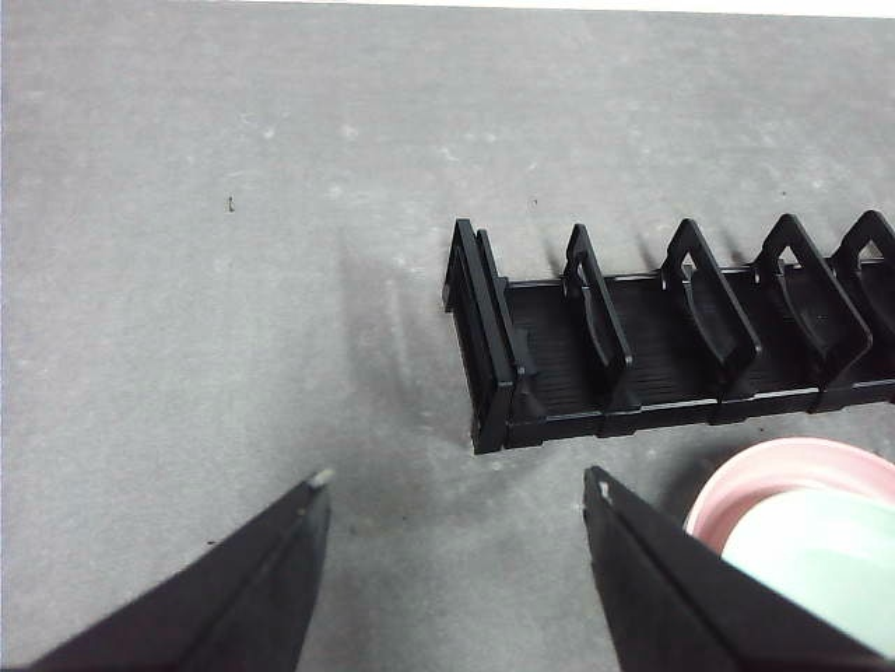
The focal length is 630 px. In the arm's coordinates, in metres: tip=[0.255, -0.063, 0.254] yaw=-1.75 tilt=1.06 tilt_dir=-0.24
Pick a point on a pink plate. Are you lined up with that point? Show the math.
Pink plate: pixel (778, 465)
Spot straight below the gripper: below the image
Error right in the image ≈ 0.207 m
Error up in the image ≈ 0.124 m
Image right, in the arm's axes = (cos(yaw), sin(yaw)) = (cos(-1.75), sin(-1.75)) = (-0.178, -0.984)
Image up, in the arm's axes = (-sin(yaw), cos(yaw)) = (0.984, -0.178)
Move = error right × image right + error up × image up = 0.207 × (-0.178, -0.984) + 0.124 × (0.984, -0.178) = (0.085, -0.226) m
New position = tip + move = (0.255, -0.063) + (0.085, -0.226) = (0.340, -0.289) m
Length of the move = √(0.085² + (-0.226)²) = 0.241 m
Lined up (within 0.02 m)? 0.241 ≥ 0.02, so no
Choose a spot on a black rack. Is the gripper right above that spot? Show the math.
Black rack: pixel (582, 353)
Spot straight below the gripper: below the image
Error right in the image ≈ 0.106 m
Error up in the image ≈ 0.210 m
Image right, in the arm's axes = (cos(yaw), sin(yaw)) = (cos(-1.75), sin(-1.75)) = (-0.178, -0.984)
Image up, in the arm's axes = (-sin(yaw), cos(yaw)) = (0.984, -0.178)
Move = error right × image right + error up × image up = 0.106 × (-0.178, -0.984) + 0.210 × (0.984, -0.178) = (0.188, -0.142) m
New position = tip + move = (0.255, -0.063) + (0.188, -0.142) = (0.443, -0.205) m
Length of the move = √(0.188² + (-0.142)²) = 0.236 m
Lined up (within 0.02 m)? 0.236 ≥ 0.02, so no
